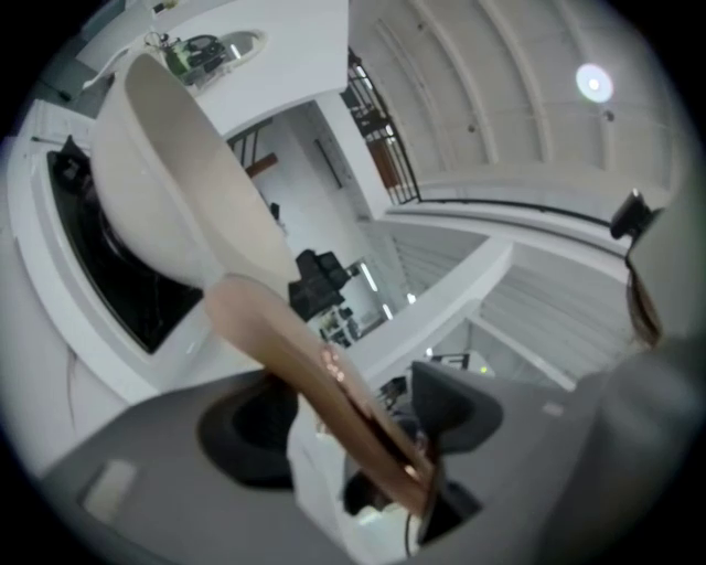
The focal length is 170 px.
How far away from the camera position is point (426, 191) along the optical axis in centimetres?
460.9

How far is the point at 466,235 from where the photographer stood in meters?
1.451

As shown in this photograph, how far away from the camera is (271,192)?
10.570ft

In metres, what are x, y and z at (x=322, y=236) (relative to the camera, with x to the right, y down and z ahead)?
(-0.789, -1.149, 4.000)

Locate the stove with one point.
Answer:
(99,265)

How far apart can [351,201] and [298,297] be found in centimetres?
342.3

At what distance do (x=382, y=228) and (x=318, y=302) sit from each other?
7.560ft

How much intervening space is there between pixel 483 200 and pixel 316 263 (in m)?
2.738

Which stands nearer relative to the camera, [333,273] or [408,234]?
[333,273]

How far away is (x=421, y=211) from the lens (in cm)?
220.6

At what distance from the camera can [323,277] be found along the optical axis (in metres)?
1.334

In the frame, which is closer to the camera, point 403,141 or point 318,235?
point 318,235

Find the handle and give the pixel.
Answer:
(297, 354)

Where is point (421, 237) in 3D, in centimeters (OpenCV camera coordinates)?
(93.3, -62.4, 216.2)

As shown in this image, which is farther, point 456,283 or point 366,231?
point 366,231

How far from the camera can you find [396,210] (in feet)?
9.037

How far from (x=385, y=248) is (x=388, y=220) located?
113.4 cm

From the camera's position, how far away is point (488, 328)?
0.784 meters

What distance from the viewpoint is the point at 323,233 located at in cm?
398.3
